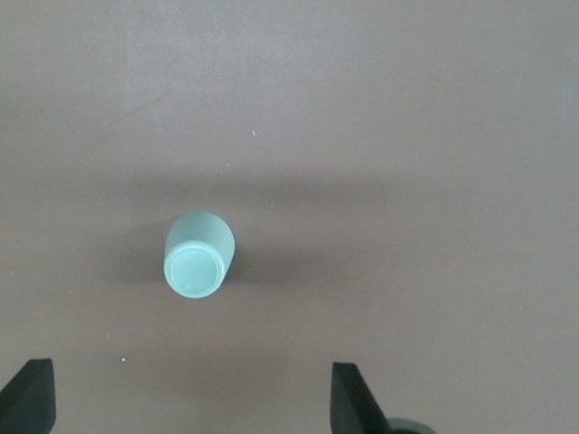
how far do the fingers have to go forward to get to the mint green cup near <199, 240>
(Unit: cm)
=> 27.5 cm
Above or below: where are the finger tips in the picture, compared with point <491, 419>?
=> above
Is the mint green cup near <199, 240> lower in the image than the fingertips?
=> no
